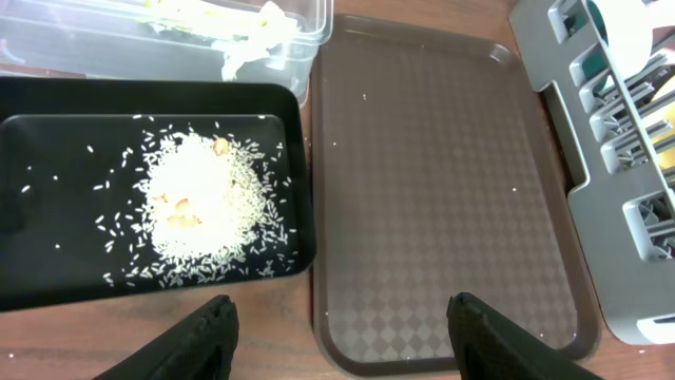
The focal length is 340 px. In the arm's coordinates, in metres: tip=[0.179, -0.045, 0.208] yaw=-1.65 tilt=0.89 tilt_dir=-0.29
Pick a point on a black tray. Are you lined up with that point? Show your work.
Black tray: at (61, 115)
Where the gripper would land if lowered vertically: (273, 330)
Error right in the image ≈ -0.207 m
Error up in the image ≈ 0.180 m
Image right, in the arm's axes = (cos(yaw), sin(yaw)) = (cos(-1.65), sin(-1.65)) = (-0.079, -0.997)
Image up, in the arm's axes = (-sin(yaw), cos(yaw)) = (0.997, -0.079)
Move = error right · image right + error up · image up = -0.207 · (-0.079, -0.997) + 0.180 · (0.997, -0.079) = (0.196, 0.192) m
New position = tip + move = (0.179, -0.045) + (0.196, 0.192) = (0.375, 0.147) m
Distance to move = √(0.196² + 0.192²) = 0.274 m
Lined up (within 0.02 m)? 0.274 ≥ 0.02, so no
